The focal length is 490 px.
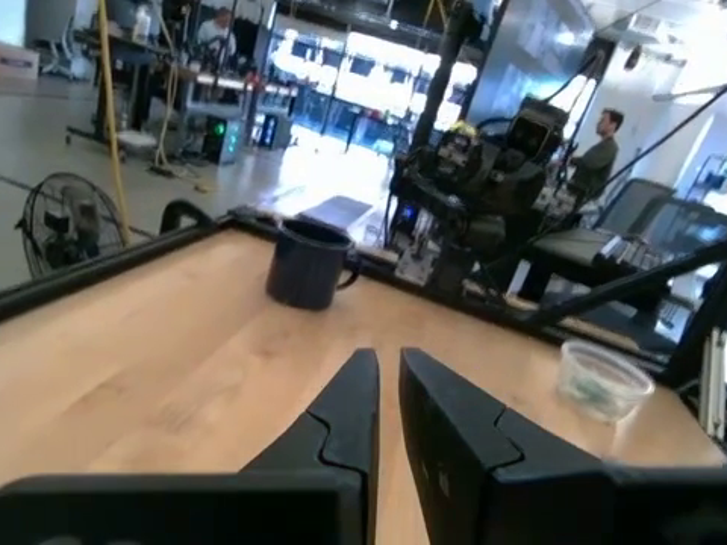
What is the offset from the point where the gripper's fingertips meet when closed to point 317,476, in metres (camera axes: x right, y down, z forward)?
(-0.008, -0.005, -0.074)

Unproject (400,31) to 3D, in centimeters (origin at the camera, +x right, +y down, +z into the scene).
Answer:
(34.4, -228.7, 467.5)

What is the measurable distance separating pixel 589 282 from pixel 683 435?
56.9 cm

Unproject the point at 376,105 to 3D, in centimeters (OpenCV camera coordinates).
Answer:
(11.9, -164.8, 486.2)

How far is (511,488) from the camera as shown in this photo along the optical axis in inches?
2.14

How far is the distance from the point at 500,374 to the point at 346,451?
22.82 inches

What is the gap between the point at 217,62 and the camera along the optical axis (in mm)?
4441

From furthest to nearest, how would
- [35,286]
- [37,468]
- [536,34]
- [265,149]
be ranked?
[265,149] → [536,34] → [35,286] → [37,468]

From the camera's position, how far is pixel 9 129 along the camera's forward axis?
163.52 inches

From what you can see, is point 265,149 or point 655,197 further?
point 265,149

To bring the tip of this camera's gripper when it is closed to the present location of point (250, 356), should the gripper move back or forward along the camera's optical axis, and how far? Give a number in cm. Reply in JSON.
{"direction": "forward", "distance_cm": 36.3}

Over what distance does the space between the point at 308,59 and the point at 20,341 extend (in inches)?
195.43

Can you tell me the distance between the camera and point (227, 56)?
4541 mm

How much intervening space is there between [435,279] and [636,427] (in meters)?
0.335

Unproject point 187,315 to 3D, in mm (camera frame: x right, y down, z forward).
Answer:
(-186, 45, 505)

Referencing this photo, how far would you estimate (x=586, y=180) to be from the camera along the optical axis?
630mm

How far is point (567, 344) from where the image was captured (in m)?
0.631

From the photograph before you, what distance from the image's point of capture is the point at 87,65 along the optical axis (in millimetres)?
5717

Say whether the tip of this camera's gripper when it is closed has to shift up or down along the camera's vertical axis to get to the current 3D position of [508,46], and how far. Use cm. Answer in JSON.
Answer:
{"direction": "up", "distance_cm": 58.1}

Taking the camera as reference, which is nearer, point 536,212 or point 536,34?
point 536,212

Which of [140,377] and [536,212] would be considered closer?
[140,377]

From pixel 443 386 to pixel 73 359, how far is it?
0.396 metres

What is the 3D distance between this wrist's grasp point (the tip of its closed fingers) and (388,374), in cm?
42.3

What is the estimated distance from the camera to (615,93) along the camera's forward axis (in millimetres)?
4450

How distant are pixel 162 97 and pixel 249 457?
4.723m

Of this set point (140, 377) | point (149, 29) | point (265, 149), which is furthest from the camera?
point (265, 149)

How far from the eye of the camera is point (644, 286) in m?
0.729
